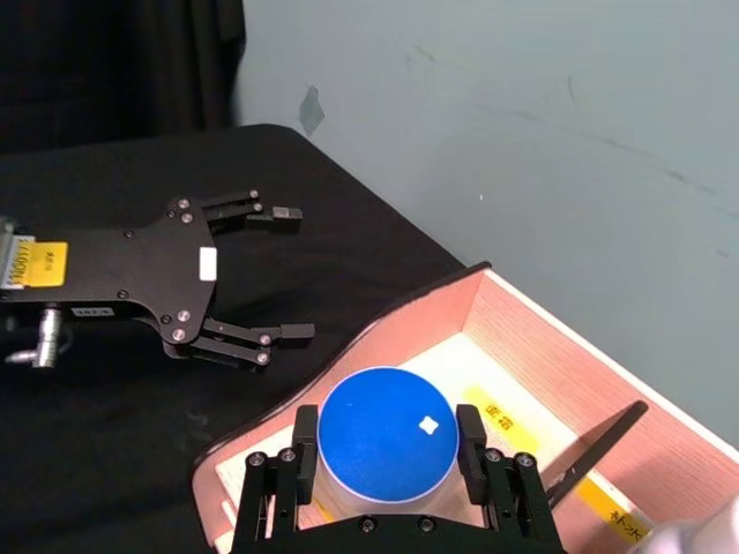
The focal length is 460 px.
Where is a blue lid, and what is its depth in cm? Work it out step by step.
Location: (387, 434)
Opposite edges: (319, 435), (457, 435)
Apparent span = 457 - 319 = 138 px
Real span ≈ 4.6 cm
Depth = focal length · real span / apparent span = 460 · 4.6 / 138 = 15.3 cm
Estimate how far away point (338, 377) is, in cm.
23.7
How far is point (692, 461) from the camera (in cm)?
20.4
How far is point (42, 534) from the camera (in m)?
0.26
